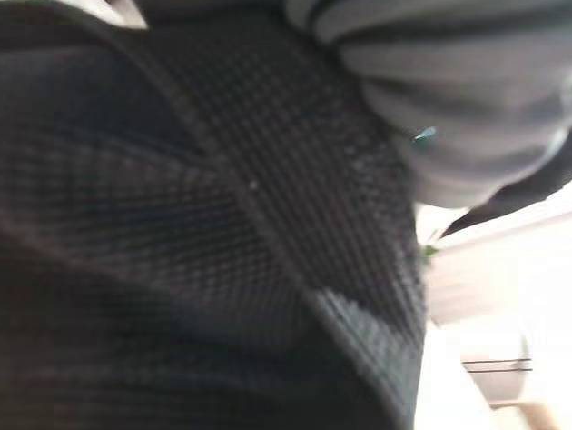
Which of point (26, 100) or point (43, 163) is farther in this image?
point (26, 100)

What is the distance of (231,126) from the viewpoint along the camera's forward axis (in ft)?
0.18

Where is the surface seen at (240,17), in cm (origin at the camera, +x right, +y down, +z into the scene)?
(-1.0, -4.3, 6.5)

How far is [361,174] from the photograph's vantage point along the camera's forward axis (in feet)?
0.24

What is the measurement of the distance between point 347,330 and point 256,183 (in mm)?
42

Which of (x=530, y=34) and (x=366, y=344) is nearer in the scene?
(x=530, y=34)

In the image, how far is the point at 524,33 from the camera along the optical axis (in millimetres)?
49

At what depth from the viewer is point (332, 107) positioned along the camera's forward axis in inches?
2.61

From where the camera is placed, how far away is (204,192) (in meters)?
0.06

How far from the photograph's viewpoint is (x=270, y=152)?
2.57 inches

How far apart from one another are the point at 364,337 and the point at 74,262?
65 millimetres

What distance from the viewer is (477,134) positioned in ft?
0.22

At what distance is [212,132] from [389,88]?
39 mm

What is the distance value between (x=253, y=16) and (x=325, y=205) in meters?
0.04

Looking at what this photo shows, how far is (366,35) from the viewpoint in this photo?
2.26 inches

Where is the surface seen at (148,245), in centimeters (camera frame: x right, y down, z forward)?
(-2.8, 0.6, 5.8)

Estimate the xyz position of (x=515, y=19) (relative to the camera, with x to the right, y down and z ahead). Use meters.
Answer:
(0.039, -0.033, 0.049)

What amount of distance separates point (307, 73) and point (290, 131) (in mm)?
12

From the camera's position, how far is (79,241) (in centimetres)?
5.3

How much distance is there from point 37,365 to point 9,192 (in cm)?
3.0
